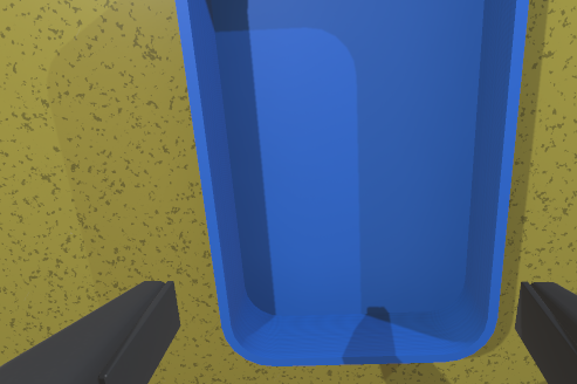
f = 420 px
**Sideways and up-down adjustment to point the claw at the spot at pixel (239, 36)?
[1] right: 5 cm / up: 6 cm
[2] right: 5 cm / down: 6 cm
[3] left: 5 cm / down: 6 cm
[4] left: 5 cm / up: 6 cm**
4

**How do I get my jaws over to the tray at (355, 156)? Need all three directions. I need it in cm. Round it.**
right: 1 cm / up: 1 cm / forward: 12 cm

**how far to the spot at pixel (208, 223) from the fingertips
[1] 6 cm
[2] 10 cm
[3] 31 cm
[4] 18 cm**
2

